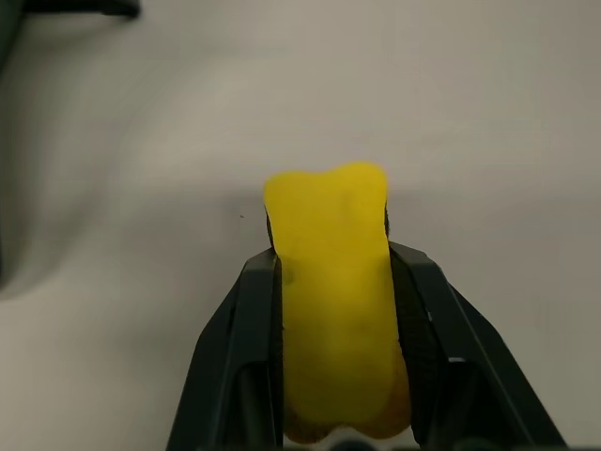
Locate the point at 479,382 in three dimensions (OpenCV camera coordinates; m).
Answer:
(0.030, 0.026, 0.060)

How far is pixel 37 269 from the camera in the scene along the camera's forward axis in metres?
0.12

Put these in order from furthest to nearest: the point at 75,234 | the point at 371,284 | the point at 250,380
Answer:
1. the point at 75,234
2. the point at 371,284
3. the point at 250,380

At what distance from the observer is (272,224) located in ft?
0.32

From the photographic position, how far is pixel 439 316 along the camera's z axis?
6.7cm

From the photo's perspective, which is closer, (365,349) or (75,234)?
(365,349)

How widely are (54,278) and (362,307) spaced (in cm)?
9.9

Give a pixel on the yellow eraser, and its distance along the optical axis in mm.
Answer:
(333, 302), 87 mm

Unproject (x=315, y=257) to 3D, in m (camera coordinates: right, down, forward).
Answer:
(0.005, 0.008, 0.092)

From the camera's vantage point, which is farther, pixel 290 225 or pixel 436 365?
pixel 290 225

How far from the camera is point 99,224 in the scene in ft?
0.42

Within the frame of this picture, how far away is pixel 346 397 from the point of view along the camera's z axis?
79 millimetres

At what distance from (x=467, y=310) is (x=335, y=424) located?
37 mm

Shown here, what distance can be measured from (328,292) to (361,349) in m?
0.01

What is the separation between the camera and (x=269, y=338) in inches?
2.52

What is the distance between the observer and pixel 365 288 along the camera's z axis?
87 millimetres

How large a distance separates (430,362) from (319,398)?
0.089ft

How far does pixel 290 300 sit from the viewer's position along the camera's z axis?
3.47 inches
